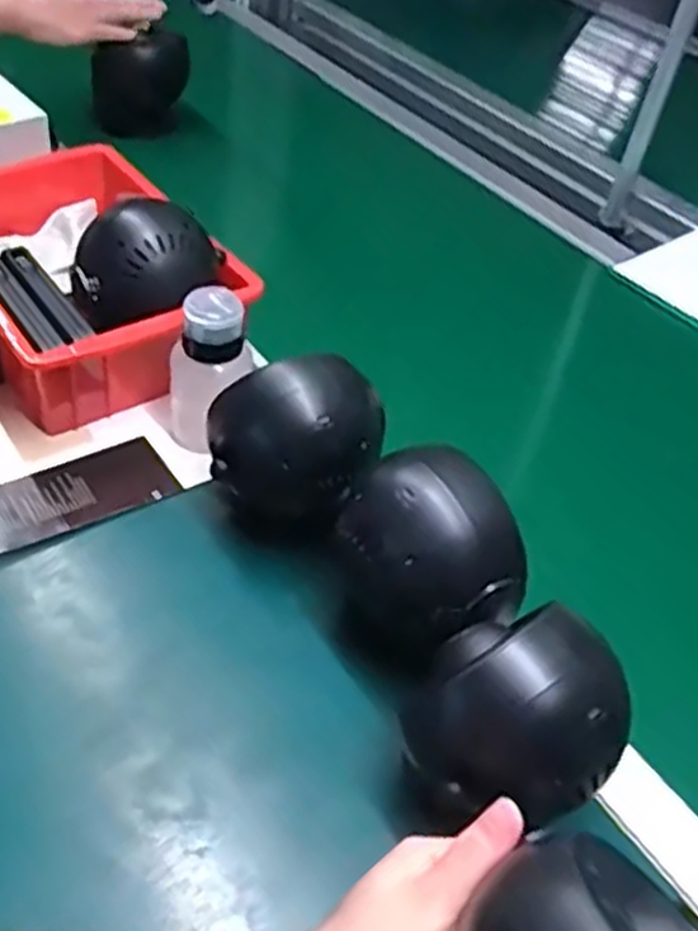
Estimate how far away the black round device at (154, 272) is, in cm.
73.7
